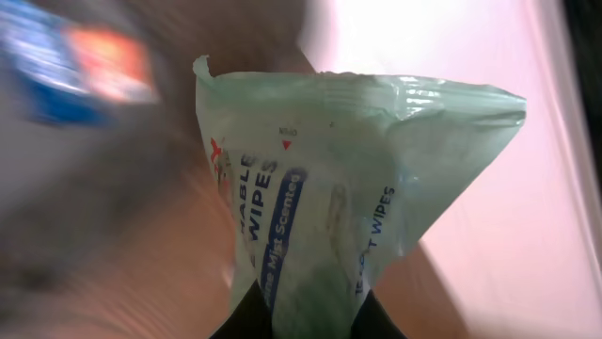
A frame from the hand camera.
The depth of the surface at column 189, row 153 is 44.1 centimeters.
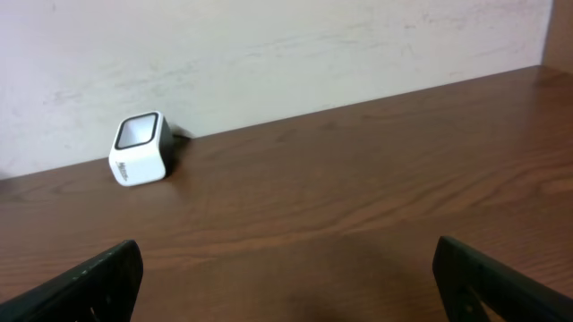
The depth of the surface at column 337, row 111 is 59.8 centimeters.
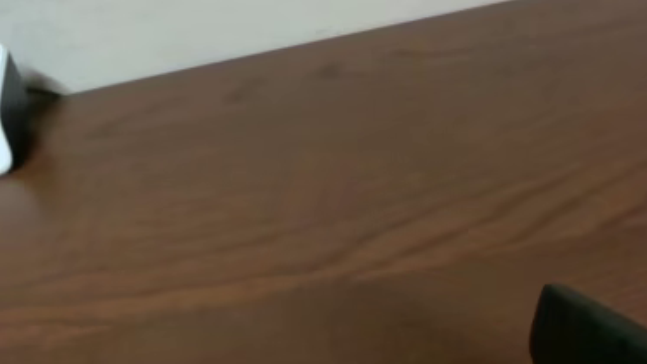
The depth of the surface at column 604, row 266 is 32.5 centimeters.
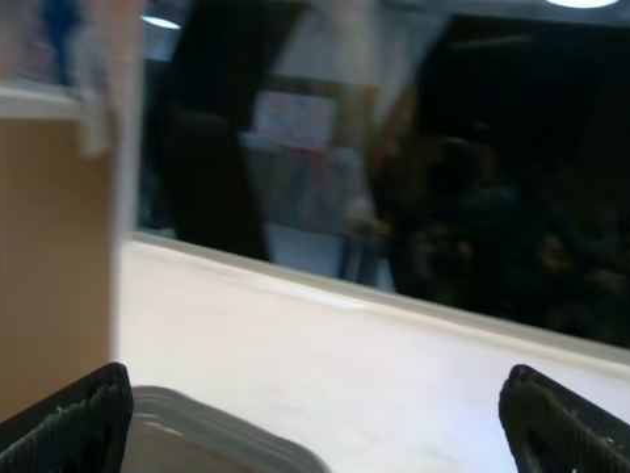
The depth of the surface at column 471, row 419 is 65.4 centimeters.
